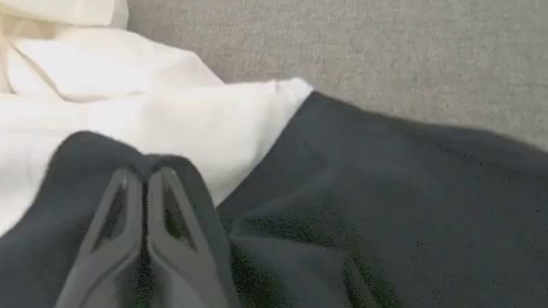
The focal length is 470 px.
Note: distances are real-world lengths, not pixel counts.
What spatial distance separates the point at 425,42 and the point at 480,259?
0.332 ft

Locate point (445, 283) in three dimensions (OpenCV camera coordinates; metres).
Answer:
(0.051, 0.040, 0.165)

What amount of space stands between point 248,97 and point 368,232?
0.065m

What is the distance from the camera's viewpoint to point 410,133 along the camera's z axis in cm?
18.5

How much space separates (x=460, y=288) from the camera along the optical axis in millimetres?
165

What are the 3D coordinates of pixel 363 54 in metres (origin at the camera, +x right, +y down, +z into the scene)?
(0.039, -0.046, 0.226)

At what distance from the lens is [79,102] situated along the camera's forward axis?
0.647 ft

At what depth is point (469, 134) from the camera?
0.192 metres

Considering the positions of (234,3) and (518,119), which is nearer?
(518,119)

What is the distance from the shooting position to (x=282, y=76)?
0.222 meters

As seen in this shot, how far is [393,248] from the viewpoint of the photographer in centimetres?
16.7

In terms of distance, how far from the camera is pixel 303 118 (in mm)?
186

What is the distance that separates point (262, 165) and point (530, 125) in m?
0.102

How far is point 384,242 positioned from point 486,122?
0.072 m

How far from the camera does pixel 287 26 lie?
238mm

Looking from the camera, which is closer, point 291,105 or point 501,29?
point 291,105

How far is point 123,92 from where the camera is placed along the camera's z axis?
19.2cm

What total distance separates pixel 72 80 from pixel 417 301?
6.19 inches

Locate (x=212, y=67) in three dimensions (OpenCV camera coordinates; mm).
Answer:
(-30, -43, 229)

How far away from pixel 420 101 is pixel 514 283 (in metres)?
0.077
